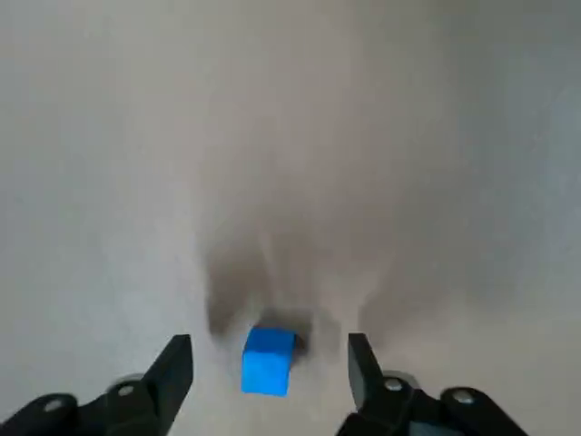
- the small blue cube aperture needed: 0.8in
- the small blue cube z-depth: 5.3in
